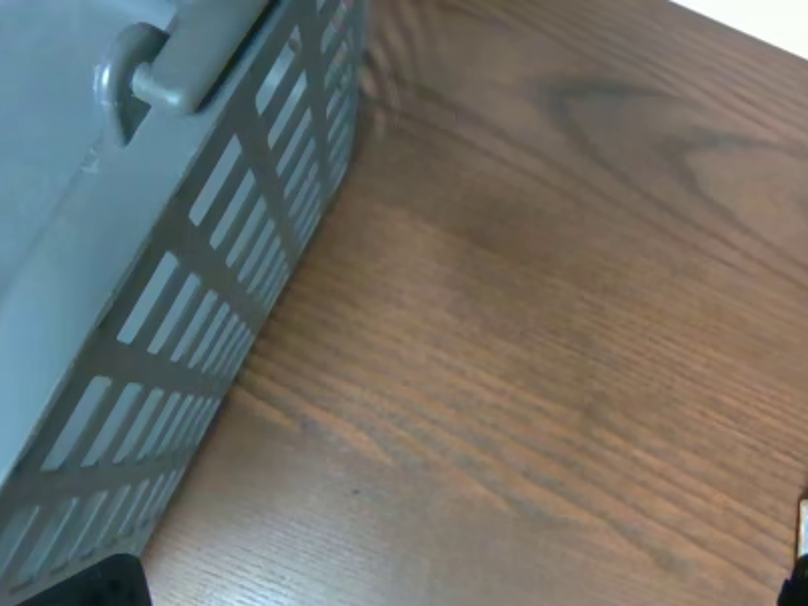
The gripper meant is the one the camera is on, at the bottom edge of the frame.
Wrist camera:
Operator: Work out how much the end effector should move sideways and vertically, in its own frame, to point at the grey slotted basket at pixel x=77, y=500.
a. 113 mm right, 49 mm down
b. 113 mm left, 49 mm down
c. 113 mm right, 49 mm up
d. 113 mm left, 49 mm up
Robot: b
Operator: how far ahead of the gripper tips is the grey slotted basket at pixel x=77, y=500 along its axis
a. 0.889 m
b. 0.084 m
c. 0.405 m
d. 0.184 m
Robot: b
